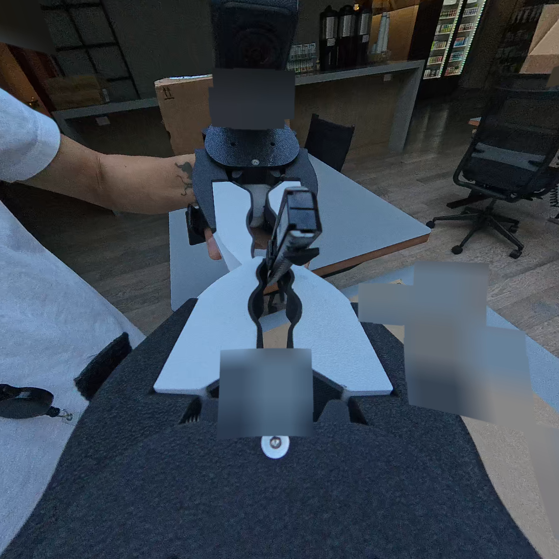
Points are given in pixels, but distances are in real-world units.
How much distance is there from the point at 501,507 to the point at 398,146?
15.305 ft

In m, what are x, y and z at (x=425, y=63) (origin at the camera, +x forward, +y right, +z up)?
(3.014, 1.873, 2.782)

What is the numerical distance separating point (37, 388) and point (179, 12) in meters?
5.555

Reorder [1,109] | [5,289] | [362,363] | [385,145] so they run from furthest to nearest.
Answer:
[385,145]
[1,109]
[5,289]
[362,363]

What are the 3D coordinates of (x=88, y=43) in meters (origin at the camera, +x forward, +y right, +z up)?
(3.517, -2.862, 3.543)

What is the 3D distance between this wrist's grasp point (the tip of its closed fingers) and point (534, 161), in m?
2.131

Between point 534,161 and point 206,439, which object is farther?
point 534,161

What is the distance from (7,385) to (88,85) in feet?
10.728

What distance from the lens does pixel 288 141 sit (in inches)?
7.37

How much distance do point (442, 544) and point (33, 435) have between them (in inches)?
11.22

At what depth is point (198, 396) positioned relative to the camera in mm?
61

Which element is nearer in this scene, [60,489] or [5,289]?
[60,489]

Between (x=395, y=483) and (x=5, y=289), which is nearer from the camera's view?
(x=395, y=483)

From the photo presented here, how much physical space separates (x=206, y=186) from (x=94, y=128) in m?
3.500

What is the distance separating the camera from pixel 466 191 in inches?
102.75

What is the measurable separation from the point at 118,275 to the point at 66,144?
6.920 feet

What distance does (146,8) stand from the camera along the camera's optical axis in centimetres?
347.6

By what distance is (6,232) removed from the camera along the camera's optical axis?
0.773 feet

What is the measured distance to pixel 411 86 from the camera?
323.8cm

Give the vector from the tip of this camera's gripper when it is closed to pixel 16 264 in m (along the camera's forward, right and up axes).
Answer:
(0.086, -0.254, 0.005)

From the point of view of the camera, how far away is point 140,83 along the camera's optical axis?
12.968ft

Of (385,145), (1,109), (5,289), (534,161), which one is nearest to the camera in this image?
(5,289)

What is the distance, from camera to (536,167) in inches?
55.97

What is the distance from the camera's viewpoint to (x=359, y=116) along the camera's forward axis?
135.68 inches

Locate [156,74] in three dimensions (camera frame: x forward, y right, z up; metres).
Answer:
(3.941, -2.072, 3.441)

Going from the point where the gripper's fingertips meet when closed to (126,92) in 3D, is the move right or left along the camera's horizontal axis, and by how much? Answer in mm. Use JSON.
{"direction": "left", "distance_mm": 2588}

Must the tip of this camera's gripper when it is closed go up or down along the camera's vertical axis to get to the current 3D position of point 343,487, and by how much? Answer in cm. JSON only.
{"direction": "down", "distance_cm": 4.8}
